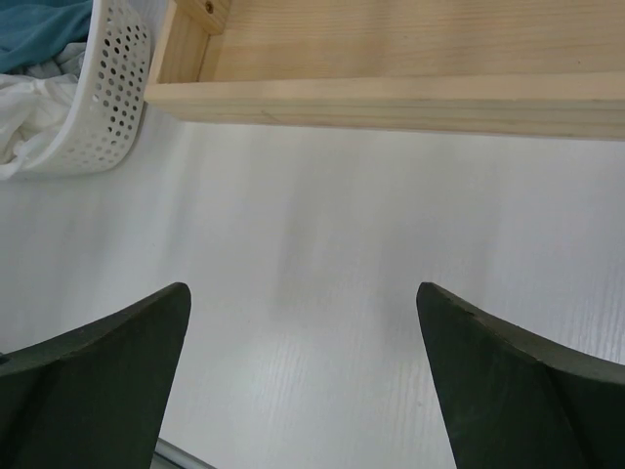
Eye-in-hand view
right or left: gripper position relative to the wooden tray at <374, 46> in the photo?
Left.
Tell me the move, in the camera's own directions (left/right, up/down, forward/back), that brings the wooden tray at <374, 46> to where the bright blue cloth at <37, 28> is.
32.7 cm to the left / 5.4 cm up / 7.0 cm forward.
